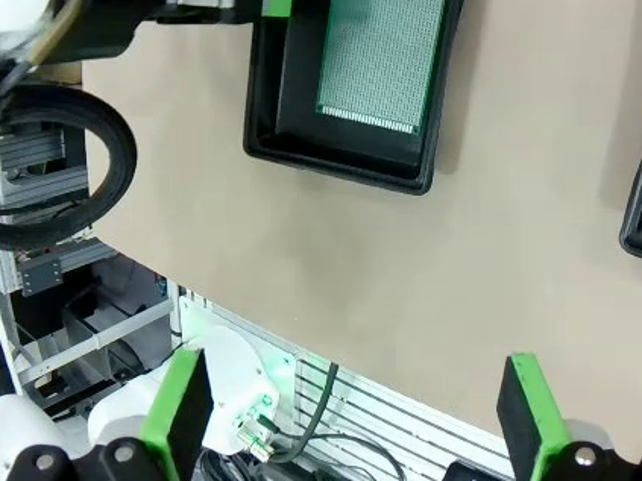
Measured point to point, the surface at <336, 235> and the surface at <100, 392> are 2.604 metres apart.
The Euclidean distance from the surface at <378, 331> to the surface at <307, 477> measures 0.425 metres.
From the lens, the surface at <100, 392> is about 2.625 metres away.
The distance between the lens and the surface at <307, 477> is 0.760 metres.
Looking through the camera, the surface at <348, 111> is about 0.396 metres away.
